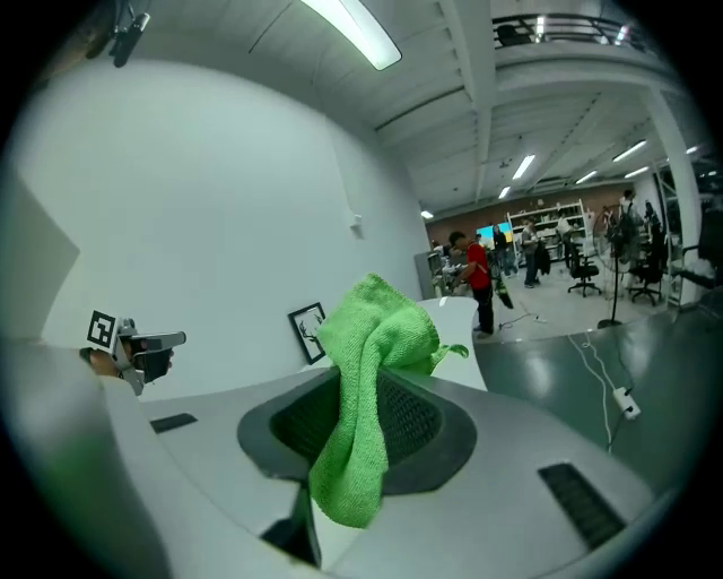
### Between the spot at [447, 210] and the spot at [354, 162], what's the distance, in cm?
382

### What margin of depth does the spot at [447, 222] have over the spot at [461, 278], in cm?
201

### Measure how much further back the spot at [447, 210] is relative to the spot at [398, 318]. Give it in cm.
382

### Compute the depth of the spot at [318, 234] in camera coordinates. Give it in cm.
75

